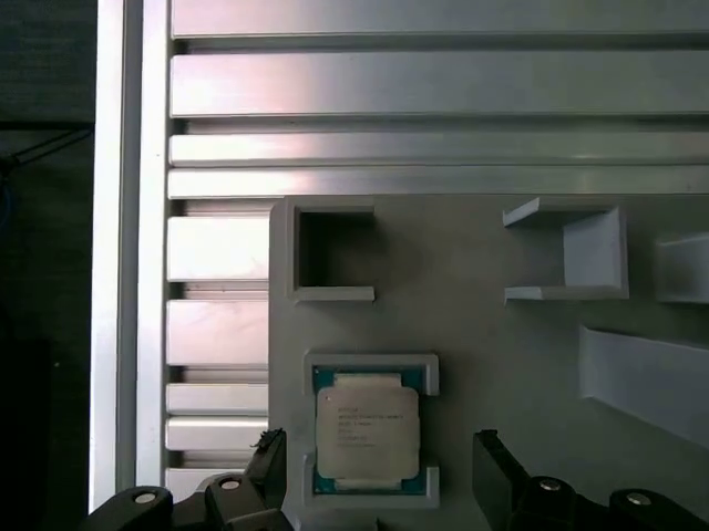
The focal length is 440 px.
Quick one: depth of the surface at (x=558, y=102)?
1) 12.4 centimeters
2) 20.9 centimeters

2

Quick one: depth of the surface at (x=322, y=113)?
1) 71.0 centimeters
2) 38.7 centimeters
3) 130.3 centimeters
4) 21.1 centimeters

4

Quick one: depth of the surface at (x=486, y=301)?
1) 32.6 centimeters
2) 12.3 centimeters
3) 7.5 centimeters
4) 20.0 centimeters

4

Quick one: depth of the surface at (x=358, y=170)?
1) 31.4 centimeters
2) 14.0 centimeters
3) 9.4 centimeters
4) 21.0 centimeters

4

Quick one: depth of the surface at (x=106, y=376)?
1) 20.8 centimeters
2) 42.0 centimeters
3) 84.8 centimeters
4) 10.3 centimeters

1

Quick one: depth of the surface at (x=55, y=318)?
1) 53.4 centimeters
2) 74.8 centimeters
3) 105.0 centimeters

3

